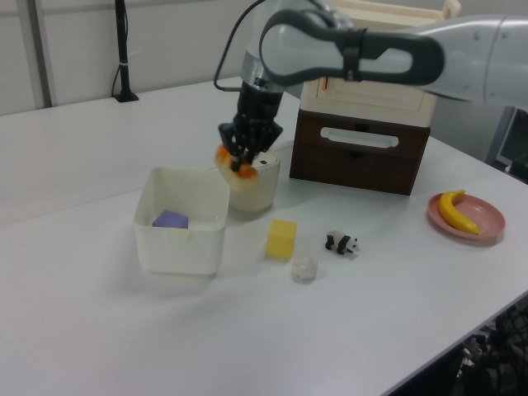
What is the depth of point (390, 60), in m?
0.63
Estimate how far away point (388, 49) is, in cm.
63.0
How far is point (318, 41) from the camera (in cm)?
66.5
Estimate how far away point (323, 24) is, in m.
0.71
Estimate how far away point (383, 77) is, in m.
0.65
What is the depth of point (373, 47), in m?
0.64
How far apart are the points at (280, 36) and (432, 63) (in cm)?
20.3
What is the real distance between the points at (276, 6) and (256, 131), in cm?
22.9
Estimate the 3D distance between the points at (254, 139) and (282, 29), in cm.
27.5
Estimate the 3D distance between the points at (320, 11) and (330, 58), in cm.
13.4
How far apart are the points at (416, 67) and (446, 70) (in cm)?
3.8
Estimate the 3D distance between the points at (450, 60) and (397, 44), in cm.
6.7
